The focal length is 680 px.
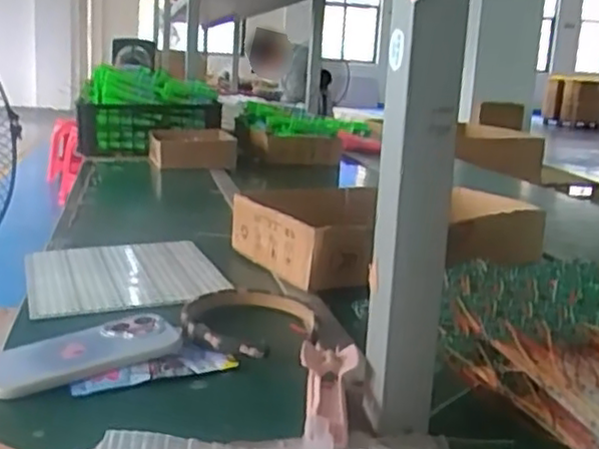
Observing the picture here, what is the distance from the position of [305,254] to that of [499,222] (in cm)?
32.2

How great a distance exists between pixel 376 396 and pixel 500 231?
1.776 ft

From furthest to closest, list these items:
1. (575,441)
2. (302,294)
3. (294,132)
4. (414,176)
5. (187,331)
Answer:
(294,132), (302,294), (187,331), (575,441), (414,176)

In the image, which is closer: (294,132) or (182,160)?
(182,160)

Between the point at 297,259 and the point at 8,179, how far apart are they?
35.8 centimetres

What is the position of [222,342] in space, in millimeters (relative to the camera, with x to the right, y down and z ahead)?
(-71, 108, 631)

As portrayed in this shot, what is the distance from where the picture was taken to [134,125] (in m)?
1.729

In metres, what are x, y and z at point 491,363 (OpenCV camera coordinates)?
(0.168, 0.122, 0.615)

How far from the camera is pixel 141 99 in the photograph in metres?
1.767

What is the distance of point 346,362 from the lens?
1.746 feet

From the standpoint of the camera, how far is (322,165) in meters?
1.775

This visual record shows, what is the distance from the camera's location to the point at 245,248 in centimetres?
93.0

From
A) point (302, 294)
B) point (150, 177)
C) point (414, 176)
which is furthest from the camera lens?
point (150, 177)

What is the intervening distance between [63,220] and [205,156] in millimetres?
522

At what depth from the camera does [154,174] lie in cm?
156.3

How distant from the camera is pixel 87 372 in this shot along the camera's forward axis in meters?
0.579

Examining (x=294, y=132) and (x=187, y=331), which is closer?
(x=187, y=331)

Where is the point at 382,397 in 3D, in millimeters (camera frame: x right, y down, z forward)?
(62, 129, 522)

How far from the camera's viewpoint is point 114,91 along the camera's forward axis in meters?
1.741

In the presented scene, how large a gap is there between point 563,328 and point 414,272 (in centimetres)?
19.0

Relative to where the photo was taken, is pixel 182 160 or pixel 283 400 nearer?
pixel 283 400

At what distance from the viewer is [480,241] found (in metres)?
1.018

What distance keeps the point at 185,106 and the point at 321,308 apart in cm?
112.5
